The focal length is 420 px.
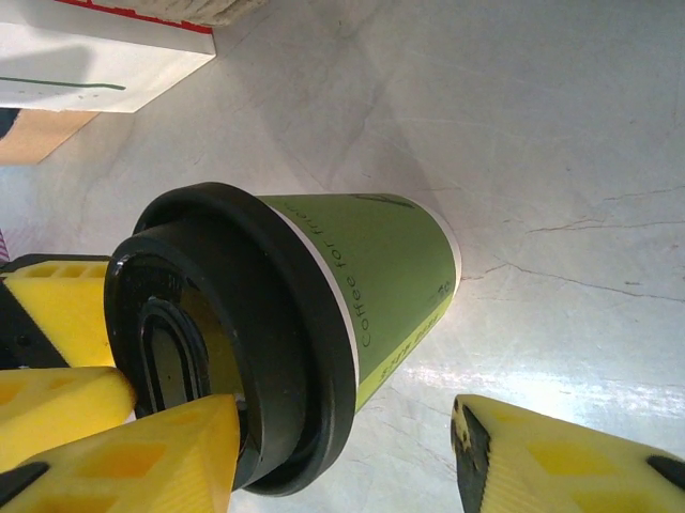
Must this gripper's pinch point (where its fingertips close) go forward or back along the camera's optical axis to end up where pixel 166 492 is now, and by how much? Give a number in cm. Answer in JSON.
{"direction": "back", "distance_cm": 3.5}

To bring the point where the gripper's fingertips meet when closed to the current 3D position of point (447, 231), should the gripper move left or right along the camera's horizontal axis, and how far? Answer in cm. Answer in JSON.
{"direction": "right", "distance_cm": 4.5}

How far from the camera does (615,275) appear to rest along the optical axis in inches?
5.83

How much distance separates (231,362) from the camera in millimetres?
95

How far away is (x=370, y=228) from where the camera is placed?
0.422 ft

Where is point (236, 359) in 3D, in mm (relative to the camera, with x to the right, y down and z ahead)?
(-21, 21, 88)

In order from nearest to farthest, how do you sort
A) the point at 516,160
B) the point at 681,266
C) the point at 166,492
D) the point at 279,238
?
the point at 166,492, the point at 279,238, the point at 681,266, the point at 516,160

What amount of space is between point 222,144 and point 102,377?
0.590 feet

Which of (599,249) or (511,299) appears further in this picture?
(511,299)

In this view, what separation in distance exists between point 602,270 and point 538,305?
0.026 metres

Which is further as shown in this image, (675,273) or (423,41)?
(423,41)

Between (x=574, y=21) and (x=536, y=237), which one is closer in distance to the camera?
(x=574, y=21)

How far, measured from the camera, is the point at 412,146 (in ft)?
0.607

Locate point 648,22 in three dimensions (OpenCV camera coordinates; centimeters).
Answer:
(9.5, -7.2, 12.8)

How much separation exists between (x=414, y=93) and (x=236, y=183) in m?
0.130

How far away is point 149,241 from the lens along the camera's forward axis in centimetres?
9.9

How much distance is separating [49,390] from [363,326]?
0.280 feet

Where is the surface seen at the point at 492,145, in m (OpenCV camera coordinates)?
(0.061, -0.044, 0.164)

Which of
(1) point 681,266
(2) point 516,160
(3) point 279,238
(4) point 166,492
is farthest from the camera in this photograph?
(2) point 516,160

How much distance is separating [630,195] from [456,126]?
67mm

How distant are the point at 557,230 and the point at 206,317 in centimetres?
13.0

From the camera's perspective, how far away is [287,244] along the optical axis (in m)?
0.098

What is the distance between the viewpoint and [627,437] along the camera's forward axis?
15.7cm

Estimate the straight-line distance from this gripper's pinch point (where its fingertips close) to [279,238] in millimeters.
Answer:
43

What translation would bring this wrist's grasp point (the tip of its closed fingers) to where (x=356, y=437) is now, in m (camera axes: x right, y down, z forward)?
(0.010, 0.071, 0.154)

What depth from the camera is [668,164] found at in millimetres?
133

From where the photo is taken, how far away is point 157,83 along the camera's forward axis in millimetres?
266
